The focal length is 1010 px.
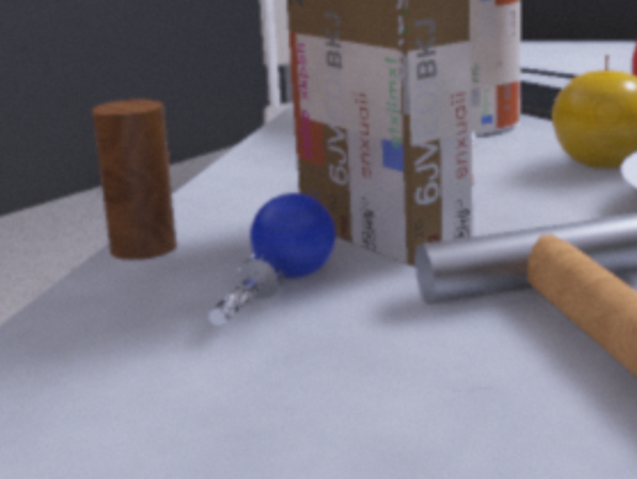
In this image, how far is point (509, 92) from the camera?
69.7 centimetres

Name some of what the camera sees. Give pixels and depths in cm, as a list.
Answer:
- cylinder (136, 179): 50.1 cm

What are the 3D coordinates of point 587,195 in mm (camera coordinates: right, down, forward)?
(154, -25, 567)

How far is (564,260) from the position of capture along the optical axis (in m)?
0.413

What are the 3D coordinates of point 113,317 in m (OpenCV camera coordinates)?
(-0.088, 0.033, 0.451)

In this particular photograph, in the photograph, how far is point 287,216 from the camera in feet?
1.502

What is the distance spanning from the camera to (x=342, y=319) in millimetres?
432

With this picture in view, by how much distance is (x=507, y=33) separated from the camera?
68.2 centimetres

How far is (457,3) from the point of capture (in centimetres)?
45.6

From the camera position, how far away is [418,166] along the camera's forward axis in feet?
1.528

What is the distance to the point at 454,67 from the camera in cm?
46.5

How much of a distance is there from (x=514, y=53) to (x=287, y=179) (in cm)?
19.1
